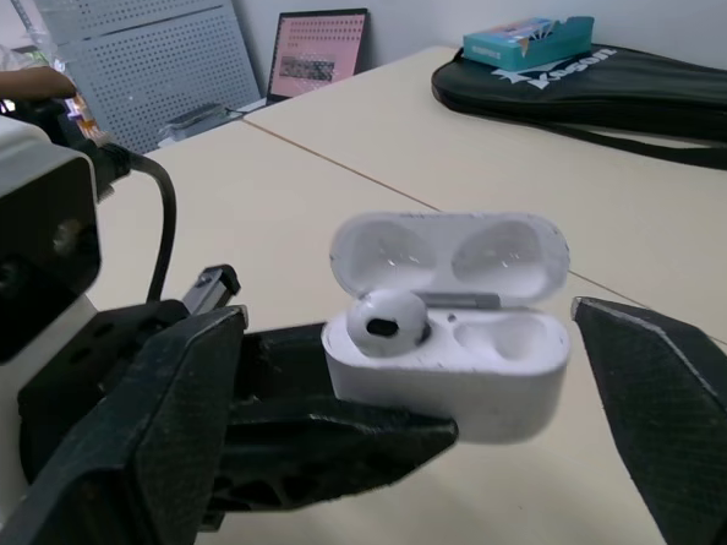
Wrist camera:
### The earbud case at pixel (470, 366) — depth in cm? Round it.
9

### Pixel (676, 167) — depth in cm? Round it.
44

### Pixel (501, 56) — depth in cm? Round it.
60

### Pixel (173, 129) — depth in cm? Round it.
128

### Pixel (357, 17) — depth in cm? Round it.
101

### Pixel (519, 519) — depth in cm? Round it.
20

